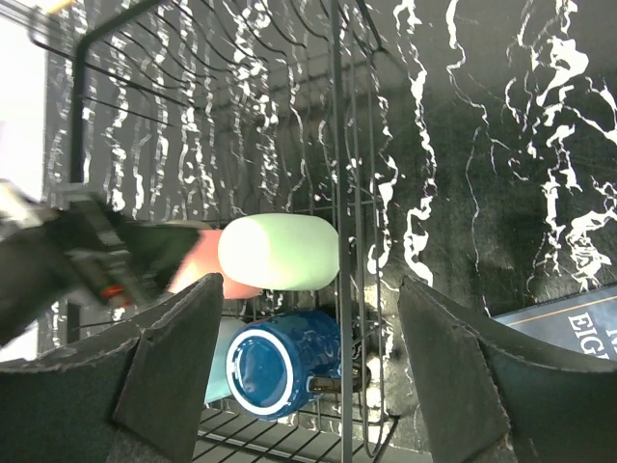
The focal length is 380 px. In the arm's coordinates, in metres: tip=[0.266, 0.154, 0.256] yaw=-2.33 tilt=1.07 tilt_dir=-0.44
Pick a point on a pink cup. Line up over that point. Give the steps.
Pink cup: at (200, 262)
Where the gripper would land: (440, 280)
Error right in the image ≈ -0.187 m
Error up in the image ≈ 0.020 m
Image right, in the arm's axes = (cos(yaw), sin(yaw)) = (cos(-2.33), sin(-2.33)) = (-0.688, -0.725)
Image up, in the arm's axes = (-sin(yaw), cos(yaw)) = (0.725, -0.688)
Move = error right · image right + error up · image up = -0.187 · (-0.688, -0.725) + 0.020 · (0.725, -0.688) = (0.143, 0.122) m
Goal = tip + move = (0.266, 0.154) + (0.143, 0.122) = (0.409, 0.276) m
Distance to move = √(0.143² + 0.122²) = 0.188 m
Already lined up (within 0.02 m)? 0.188 ≥ 0.02, so no
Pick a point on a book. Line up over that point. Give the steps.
Book: at (579, 323)
Where the gripper would land: (440, 280)
Error right in the image ≈ 0.107 m
Error up in the image ≈ -0.034 m
Image right, in the arm's axes = (cos(yaw), sin(yaw)) = (cos(-2.33), sin(-2.33)) = (-0.688, -0.725)
Image up, in the arm's axes = (-sin(yaw), cos(yaw)) = (0.725, -0.688)
Move = error right · image right + error up · image up = 0.107 · (-0.688, -0.725) + (-0.034) · (0.725, -0.688) = (-0.098, -0.054) m
Goal = tip + move = (0.266, 0.154) + (-0.098, -0.054) = (0.168, 0.100) m
Distance to move = √((-0.098)² + (-0.054)²) = 0.112 m
Already lined up (within 0.02 m)? 0.112 ≥ 0.02, so no
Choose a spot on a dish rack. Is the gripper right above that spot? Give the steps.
Dish rack: at (257, 86)
Where the gripper would land: (440, 280)
Error right in the image ≈ -0.206 m
Error up in the image ≈ 0.247 m
Image right, in the arm's axes = (cos(yaw), sin(yaw)) = (cos(-2.33), sin(-2.33)) = (-0.688, -0.725)
Image up, in the arm's axes = (-sin(yaw), cos(yaw)) = (0.725, -0.688)
Move = error right · image right + error up · image up = -0.206 · (-0.688, -0.725) + 0.247 · (0.725, -0.688) = (0.321, -0.021) m
Goal = tip + move = (0.266, 0.154) + (0.321, -0.021) = (0.587, 0.133) m
Distance to move = √(0.321² + (-0.021)²) = 0.322 m
Lined up (within 0.02 m)? 0.322 ≥ 0.02, so no
